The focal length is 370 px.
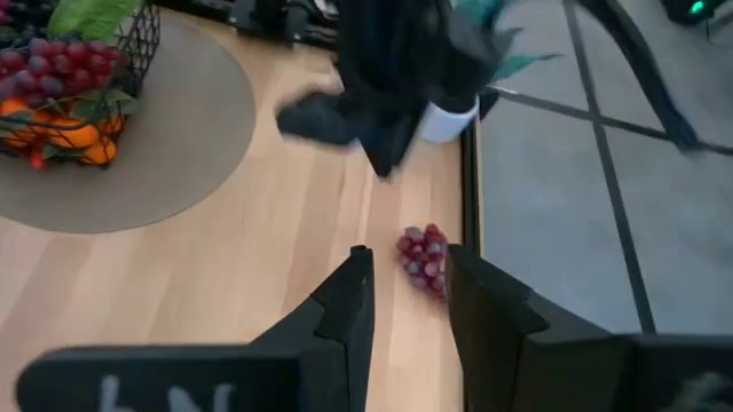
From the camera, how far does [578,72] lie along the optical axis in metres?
2.294

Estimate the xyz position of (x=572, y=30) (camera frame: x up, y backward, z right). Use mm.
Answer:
(1207, -2512, 1401)

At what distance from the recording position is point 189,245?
45.0cm

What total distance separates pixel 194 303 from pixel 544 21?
2.839 metres

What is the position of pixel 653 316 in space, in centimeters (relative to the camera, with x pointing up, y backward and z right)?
(-47.5, -157.3, 122.8)

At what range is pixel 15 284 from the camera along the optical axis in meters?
0.390

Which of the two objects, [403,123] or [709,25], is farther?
[709,25]

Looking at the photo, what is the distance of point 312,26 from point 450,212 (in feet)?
1.325

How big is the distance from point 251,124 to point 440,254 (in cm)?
33.4

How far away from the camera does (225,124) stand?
1.773 feet

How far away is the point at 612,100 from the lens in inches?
88.32

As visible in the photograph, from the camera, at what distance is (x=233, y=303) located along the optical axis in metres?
0.431

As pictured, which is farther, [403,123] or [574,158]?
[574,158]

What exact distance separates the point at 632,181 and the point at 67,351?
2.387 meters

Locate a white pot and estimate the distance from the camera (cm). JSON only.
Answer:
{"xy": [447, 119], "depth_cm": 56.8}

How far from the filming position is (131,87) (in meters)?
0.504

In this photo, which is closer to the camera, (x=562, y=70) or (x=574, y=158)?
(x=574, y=158)

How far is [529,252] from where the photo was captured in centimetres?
157.4
